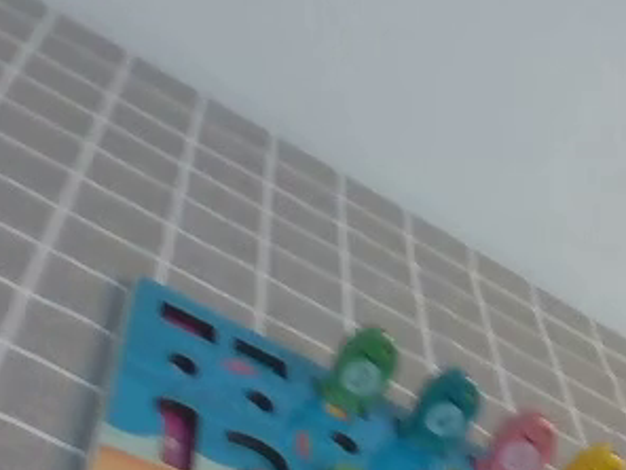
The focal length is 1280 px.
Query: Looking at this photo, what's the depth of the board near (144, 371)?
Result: 0.451m
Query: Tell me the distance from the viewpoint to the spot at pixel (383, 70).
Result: 0.749m
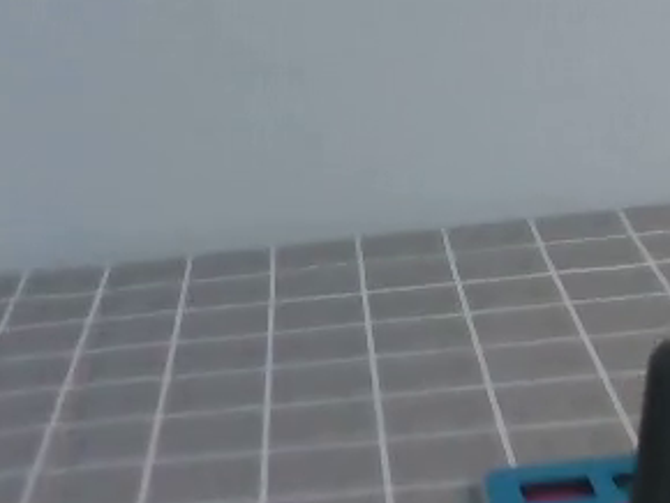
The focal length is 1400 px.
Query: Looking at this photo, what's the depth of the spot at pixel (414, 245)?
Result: 0.777m
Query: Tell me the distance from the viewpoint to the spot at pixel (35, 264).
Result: 0.793m
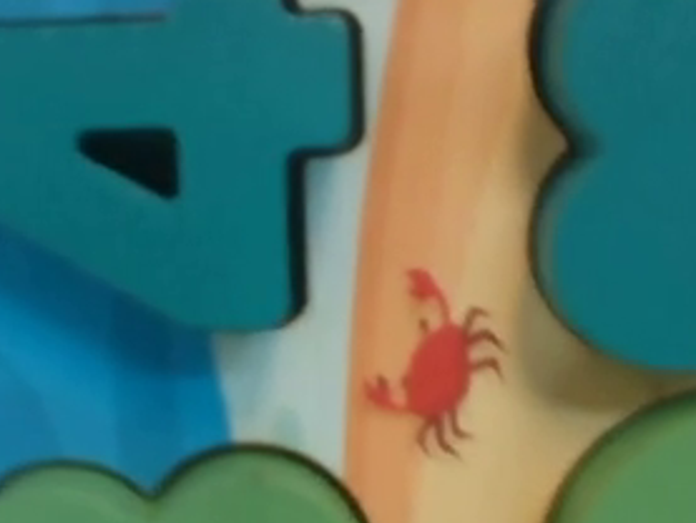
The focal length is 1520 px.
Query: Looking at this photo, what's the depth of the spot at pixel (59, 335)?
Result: 0.133m
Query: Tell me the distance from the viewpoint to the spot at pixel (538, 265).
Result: 0.130m
